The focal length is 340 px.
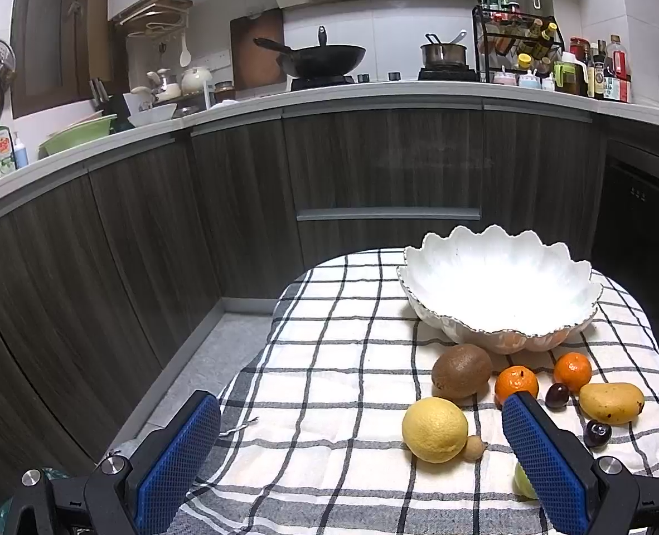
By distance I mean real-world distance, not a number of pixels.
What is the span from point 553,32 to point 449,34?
0.453 metres

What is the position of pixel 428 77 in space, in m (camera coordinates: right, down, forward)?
(0.313, -0.645, 0.988)

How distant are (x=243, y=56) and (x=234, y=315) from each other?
120.9cm

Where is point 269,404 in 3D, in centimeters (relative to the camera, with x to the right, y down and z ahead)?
(-6.8, 14.6, 34.6)

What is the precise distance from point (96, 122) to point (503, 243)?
52.67 inches

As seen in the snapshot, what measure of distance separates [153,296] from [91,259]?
27.7 cm

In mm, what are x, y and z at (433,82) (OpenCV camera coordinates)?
(270, -513, 812)

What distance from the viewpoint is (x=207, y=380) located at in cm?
106.7

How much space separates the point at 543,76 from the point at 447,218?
0.706 m

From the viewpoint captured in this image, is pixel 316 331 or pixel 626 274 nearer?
pixel 316 331

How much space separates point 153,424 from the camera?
2.929 ft

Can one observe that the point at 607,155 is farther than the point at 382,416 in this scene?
Yes

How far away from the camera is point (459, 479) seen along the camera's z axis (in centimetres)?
23.4

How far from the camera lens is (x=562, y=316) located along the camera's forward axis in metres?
0.386

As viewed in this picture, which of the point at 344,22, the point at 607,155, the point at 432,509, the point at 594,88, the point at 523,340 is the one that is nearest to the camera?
the point at 432,509

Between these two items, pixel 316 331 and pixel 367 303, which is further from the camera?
pixel 367 303

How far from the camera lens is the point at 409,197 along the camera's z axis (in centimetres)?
101.3

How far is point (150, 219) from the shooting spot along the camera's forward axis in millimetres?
955

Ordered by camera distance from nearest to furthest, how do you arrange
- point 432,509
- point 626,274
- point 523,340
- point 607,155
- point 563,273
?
point 432,509, point 523,340, point 563,273, point 626,274, point 607,155

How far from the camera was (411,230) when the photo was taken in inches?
41.48

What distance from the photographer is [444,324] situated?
35.7 centimetres

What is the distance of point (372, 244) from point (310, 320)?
26.25 inches

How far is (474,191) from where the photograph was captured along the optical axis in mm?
950
